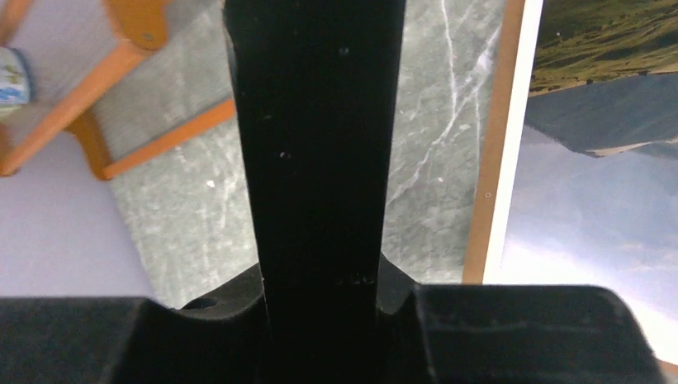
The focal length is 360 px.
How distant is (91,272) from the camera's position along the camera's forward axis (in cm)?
69.3

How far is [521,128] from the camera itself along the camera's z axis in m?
0.288

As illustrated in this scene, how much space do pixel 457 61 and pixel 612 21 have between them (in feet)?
0.355

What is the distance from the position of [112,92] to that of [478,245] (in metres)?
0.640

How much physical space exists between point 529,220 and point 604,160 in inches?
2.85

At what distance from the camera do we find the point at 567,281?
29.8 cm

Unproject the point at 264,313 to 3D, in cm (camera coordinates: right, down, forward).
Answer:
(-1.7, 2.7, 8.0)

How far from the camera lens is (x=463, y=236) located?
345 millimetres

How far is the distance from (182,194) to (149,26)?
35.1 cm

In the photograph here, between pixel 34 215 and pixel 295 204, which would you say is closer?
pixel 295 204

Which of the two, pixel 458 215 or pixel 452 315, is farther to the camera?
pixel 458 215

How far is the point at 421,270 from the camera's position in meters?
0.381

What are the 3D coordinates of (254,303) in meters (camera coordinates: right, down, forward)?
(-0.018, 0.023, 0.075)

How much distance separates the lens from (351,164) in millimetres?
64

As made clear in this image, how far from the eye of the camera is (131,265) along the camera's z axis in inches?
29.49

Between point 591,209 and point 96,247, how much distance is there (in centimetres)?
81.0

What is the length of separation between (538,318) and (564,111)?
11.50 inches

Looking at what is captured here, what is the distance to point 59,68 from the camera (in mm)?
387

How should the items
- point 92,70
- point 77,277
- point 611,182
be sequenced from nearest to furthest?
1. point 611,182
2. point 92,70
3. point 77,277

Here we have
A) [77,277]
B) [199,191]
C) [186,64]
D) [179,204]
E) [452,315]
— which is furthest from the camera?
[77,277]

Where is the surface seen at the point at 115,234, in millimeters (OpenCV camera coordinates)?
(-459, 87, 740)

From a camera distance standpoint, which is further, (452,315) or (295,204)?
(295,204)

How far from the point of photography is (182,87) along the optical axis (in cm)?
51.8
